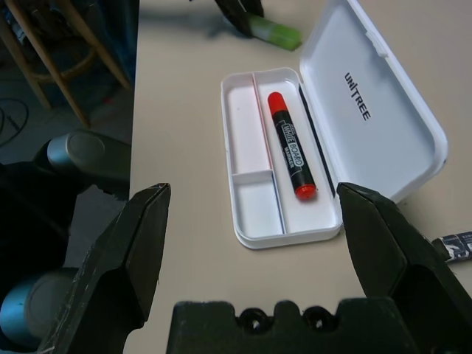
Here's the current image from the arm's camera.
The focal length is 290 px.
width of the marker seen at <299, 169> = 1.6 centimeters.
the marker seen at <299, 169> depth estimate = 24.7 centimeters.
